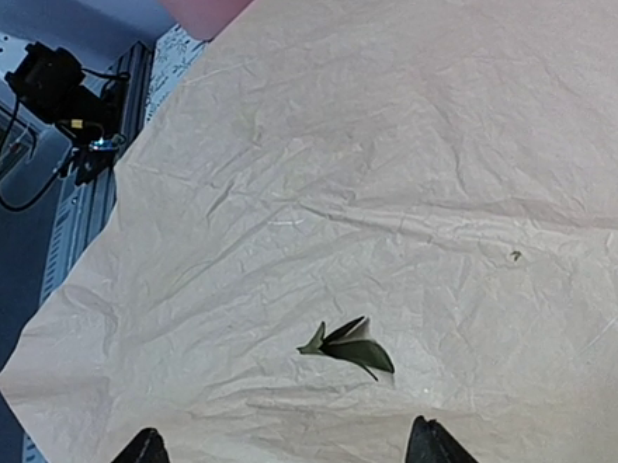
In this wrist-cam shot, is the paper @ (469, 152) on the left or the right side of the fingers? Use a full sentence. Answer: With respect to the fingers, the paper @ (469, 152) is located on the right.
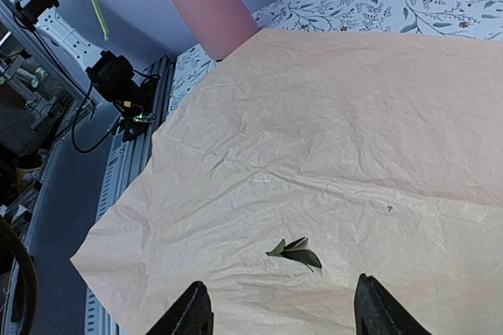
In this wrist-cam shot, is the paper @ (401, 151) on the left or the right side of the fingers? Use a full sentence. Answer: With respect to the fingers, the paper @ (401, 151) is located on the right.
